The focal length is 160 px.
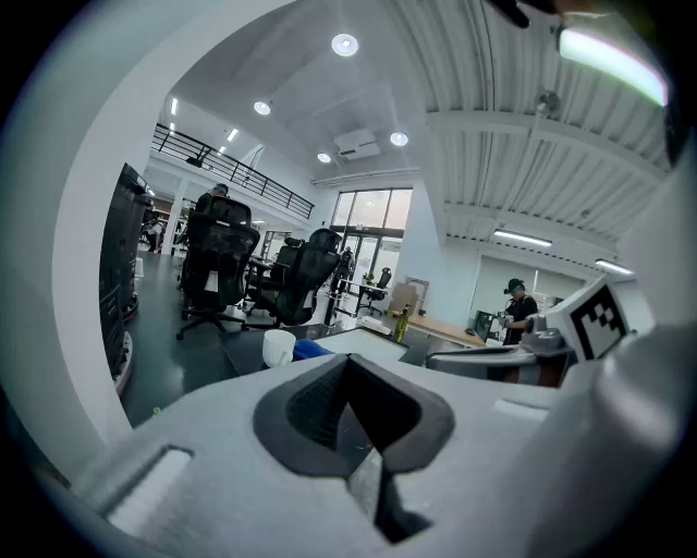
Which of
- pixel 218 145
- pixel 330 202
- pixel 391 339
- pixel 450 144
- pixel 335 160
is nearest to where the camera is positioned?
pixel 391 339

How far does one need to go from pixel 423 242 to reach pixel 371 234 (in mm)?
1879

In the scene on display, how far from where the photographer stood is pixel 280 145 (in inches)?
188.66

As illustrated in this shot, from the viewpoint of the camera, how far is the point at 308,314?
54.53 inches

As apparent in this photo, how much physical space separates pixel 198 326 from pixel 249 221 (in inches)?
44.09

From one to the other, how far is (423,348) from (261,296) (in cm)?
124.4

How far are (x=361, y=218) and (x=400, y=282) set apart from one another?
295.0 cm

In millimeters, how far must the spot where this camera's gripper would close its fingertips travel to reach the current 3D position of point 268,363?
367

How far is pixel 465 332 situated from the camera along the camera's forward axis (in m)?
1.912

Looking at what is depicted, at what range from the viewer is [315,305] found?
1.491 meters

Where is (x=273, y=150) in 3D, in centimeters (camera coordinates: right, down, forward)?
(-280.0, -474.5, 498.0)

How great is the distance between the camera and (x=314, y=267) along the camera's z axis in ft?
4.132

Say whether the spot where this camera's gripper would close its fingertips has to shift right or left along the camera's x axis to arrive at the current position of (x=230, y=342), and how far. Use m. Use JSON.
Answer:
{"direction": "left", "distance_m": 0.349}

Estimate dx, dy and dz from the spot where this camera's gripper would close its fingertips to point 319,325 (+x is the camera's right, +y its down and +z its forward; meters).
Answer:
(-0.149, 0.185, 0.670)

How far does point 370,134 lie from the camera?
4.092 m

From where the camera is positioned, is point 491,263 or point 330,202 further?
point 330,202

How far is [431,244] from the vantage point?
4.551m

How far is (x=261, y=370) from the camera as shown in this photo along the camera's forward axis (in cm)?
34.8

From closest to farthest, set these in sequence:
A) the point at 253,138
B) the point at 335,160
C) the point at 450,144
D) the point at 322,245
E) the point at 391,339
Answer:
the point at 391,339 → the point at 322,245 → the point at 450,144 → the point at 253,138 → the point at 335,160

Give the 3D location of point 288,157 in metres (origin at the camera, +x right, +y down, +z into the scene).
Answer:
(-2.366, -4.694, 5.410)

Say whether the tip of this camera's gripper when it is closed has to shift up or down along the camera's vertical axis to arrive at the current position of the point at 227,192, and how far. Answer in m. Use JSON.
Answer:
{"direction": "up", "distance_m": 1.277}

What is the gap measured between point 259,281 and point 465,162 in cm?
274.5

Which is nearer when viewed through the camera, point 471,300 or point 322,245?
point 322,245

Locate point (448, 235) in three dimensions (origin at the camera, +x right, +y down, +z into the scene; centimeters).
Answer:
(293.1, -120.1, 432.3)

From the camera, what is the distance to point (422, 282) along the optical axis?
14.965 ft

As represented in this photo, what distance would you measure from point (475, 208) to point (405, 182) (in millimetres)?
3426

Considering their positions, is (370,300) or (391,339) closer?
(391,339)
